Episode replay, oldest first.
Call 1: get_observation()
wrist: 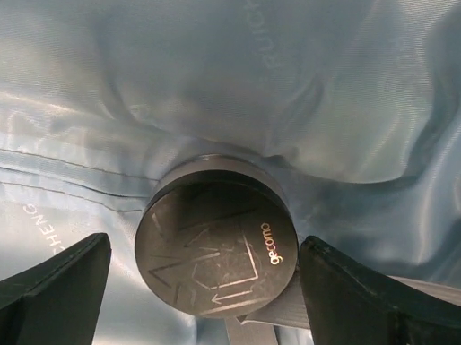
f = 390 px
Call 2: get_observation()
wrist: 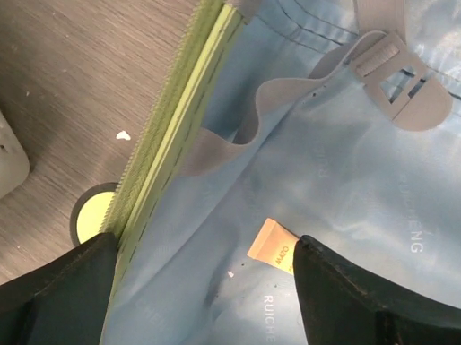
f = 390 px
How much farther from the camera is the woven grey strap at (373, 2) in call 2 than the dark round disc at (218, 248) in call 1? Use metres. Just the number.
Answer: 0.056
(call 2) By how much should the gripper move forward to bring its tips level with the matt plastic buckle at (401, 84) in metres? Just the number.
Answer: 0.097
